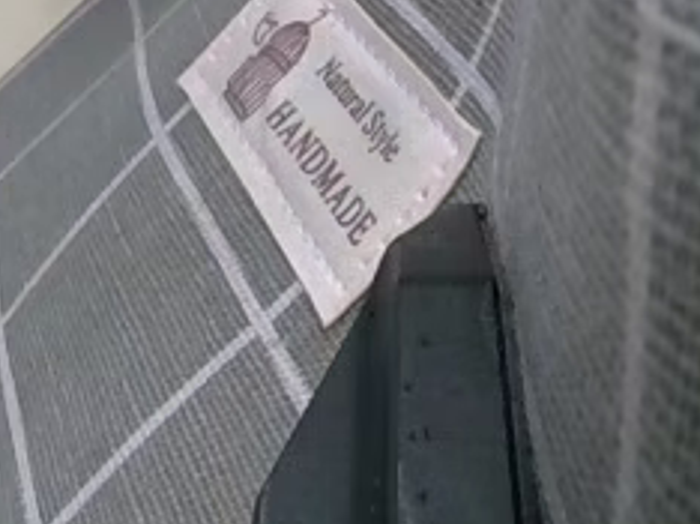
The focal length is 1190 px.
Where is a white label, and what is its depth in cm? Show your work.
Location: (342, 139)
Edge pixels: (252, 197), (402, 55)
Apparent span = sqrt((402 - 252)^2 + (197 - 55)^2) = 207 px
Actual span: about 2.6 cm
Depth = focal length * actual span / apparent span = 1190 * 2.6 / 207 = 14.9 cm
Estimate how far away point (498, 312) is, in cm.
7.3
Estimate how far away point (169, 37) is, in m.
0.195
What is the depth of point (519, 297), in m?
0.071
